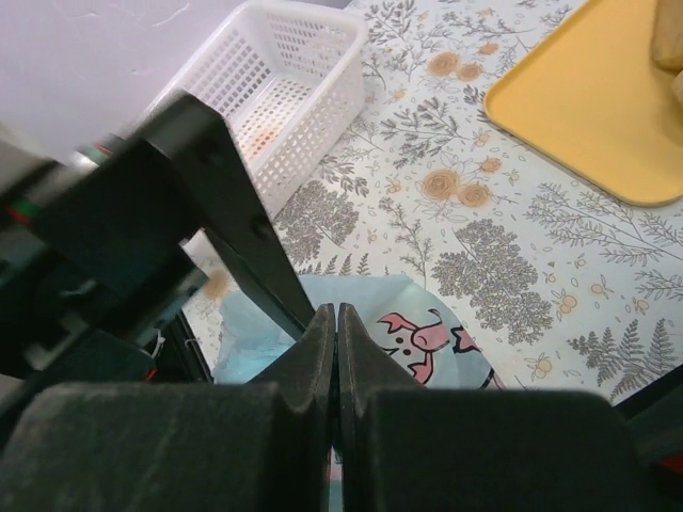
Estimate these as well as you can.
**Relative to the camera, is pixel [583, 306] farther off than pixel [612, 73]?**
No

**Please tell me whether pixel [485, 280] or pixel [345, 95] is farther from the camera.**
pixel [345, 95]

**Pixel [370, 121] is how far from the camera? [inches] A rough figure will do. Leave out the unit.**
21

**How much distance separates the camera from pixel [297, 332]? [inches] A rough figure will do. Leave out the unit.**
7

**How distant is pixel [612, 73] from pixel [370, 121]? [inches] A rough figure will do. Leave out the unit.**
10

**Give me the range from the camera to pixel [636, 313]. [inches] A rough figure will do. Leave out the unit.**
13

**Please determine how far apart pixel [345, 95] and pixel [636, 313] are. [inches] A rough figure will do. Leave out the unit.**
15

